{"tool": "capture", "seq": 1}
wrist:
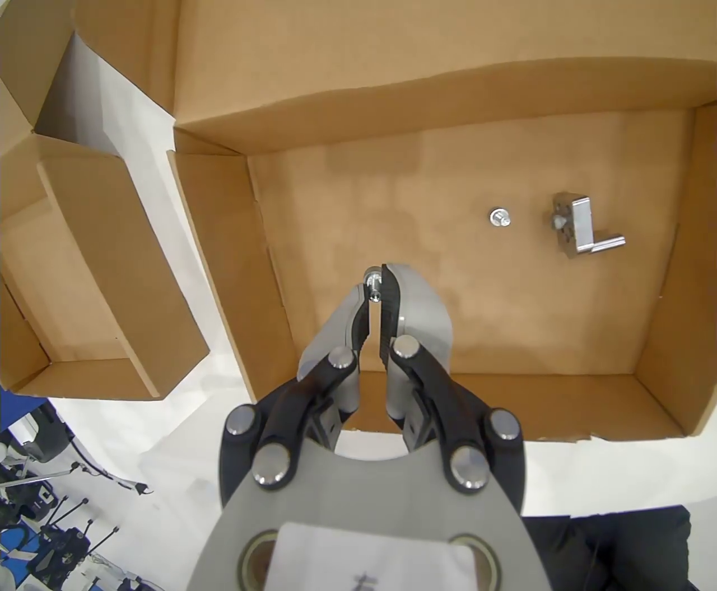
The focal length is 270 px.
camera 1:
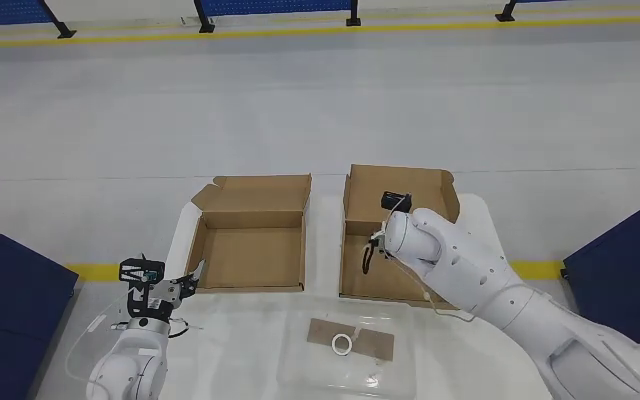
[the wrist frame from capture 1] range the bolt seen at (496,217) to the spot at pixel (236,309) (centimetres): 19.1
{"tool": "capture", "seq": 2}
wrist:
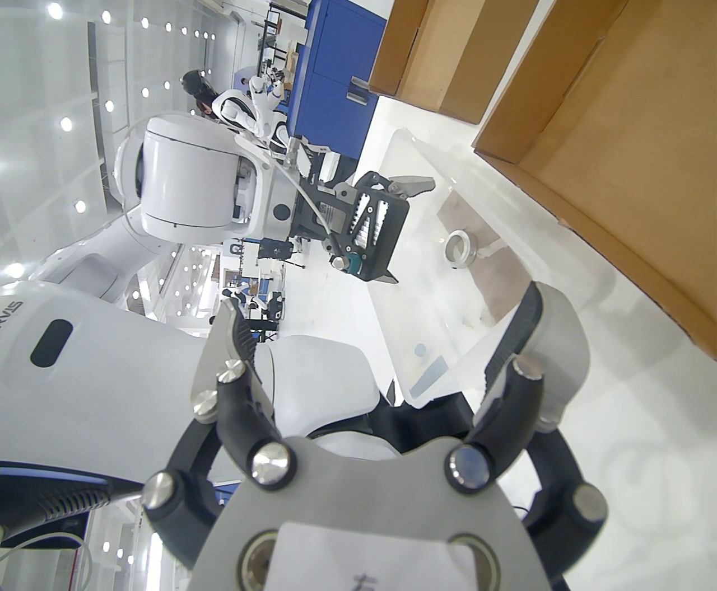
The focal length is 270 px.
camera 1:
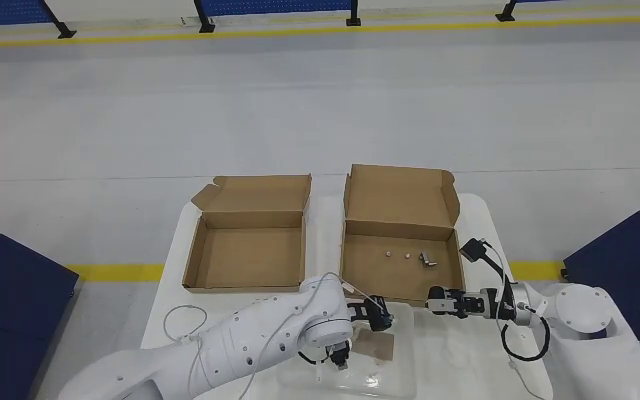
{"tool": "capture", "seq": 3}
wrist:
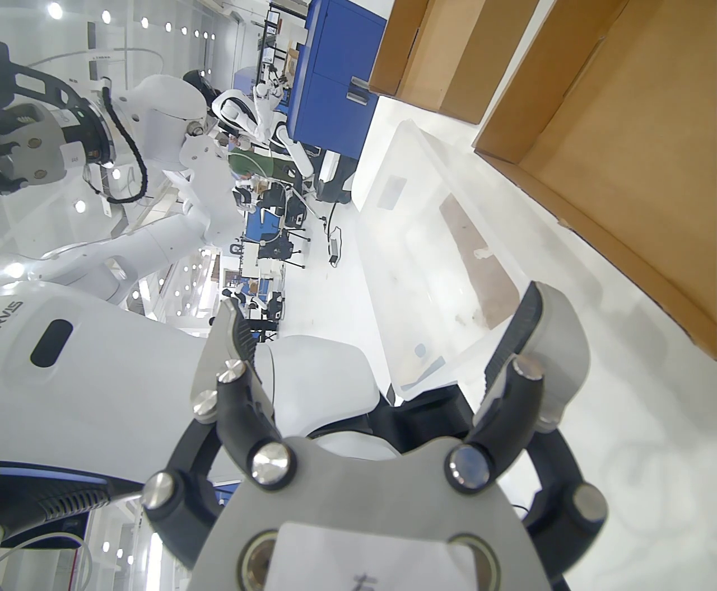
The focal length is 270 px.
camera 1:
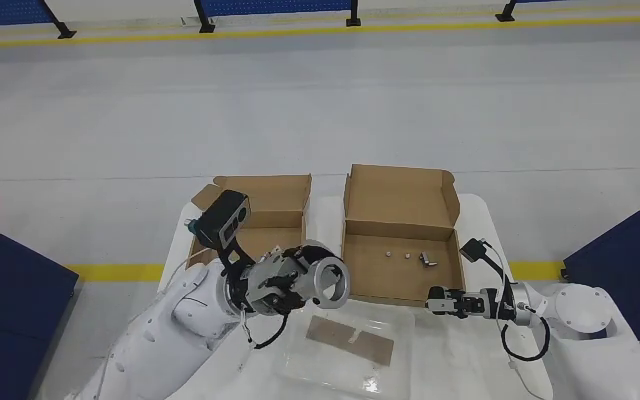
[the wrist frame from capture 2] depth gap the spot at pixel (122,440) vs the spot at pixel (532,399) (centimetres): 21.2
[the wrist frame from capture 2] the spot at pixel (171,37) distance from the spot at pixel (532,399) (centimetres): 771.9
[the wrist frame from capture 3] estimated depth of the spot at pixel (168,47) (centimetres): 466.1
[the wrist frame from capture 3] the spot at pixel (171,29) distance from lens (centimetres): 453.0
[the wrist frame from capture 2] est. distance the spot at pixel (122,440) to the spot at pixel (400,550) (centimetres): 39.6
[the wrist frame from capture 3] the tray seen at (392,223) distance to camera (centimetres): 45.3
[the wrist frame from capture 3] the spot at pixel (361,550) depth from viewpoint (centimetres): 4.5
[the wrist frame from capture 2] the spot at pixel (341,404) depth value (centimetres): 44.8
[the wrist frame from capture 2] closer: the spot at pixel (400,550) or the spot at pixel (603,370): spot at pixel (400,550)
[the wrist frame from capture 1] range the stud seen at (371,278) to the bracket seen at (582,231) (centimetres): 13.8
